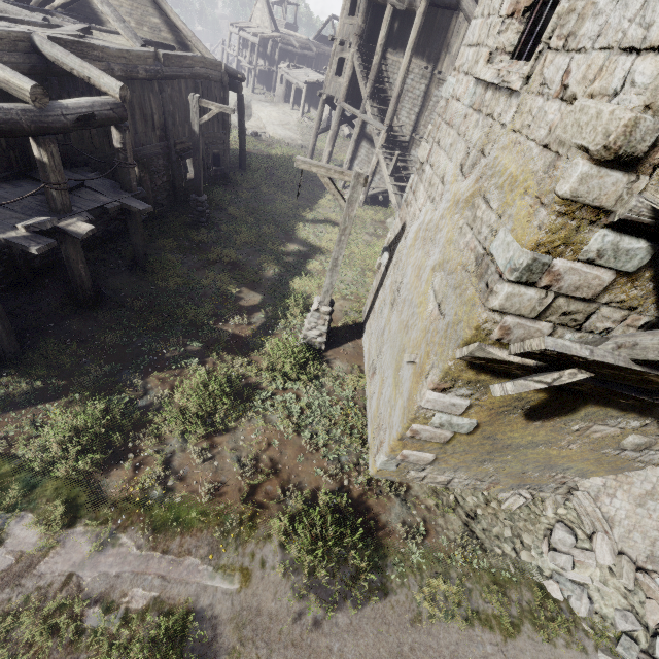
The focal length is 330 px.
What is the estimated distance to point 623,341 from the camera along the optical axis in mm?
2957

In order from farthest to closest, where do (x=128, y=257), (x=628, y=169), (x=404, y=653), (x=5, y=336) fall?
1. (x=128, y=257)
2. (x=5, y=336)
3. (x=404, y=653)
4. (x=628, y=169)

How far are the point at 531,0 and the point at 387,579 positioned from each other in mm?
9498

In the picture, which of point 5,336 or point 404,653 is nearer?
point 404,653

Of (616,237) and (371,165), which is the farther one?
(371,165)

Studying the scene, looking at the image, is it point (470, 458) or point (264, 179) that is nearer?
point (470, 458)

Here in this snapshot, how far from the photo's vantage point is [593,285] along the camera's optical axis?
12.1 ft

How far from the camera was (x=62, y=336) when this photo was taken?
8.75 meters

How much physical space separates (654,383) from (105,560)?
7.73m

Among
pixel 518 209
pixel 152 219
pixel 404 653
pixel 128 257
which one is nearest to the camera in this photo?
pixel 518 209

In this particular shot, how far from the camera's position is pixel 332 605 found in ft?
17.4

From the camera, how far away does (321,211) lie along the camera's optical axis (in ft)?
61.0

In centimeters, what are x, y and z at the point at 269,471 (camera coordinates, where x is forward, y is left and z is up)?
(684, 125, -294)

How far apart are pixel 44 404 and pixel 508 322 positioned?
934 centimetres

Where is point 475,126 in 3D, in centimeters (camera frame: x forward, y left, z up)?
(543, -240, 335)

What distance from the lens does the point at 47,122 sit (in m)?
7.05

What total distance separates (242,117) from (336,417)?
60.7 ft

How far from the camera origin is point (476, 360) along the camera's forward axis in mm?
4164

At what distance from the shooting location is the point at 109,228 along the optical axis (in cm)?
1214

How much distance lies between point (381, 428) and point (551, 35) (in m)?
6.53

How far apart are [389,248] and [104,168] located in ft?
33.2

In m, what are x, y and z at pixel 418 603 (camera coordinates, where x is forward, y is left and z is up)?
(5.54, -1.50, -4.62)

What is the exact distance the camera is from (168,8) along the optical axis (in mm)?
14812
